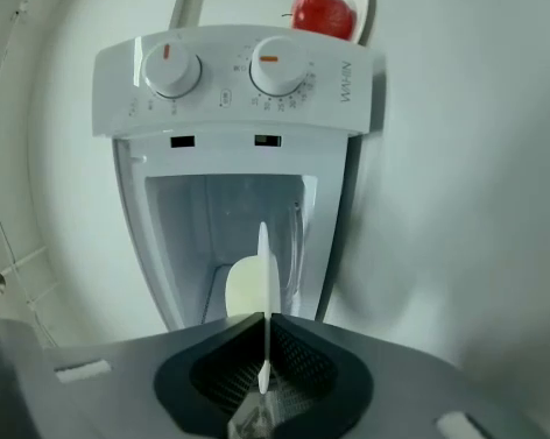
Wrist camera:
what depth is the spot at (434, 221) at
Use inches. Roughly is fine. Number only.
4

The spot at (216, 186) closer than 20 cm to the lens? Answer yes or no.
no

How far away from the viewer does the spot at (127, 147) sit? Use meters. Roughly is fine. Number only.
0.14

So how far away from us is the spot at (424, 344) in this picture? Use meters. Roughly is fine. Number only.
0.09

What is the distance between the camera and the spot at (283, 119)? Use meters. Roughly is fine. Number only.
0.13

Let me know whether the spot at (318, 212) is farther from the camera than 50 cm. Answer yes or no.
no

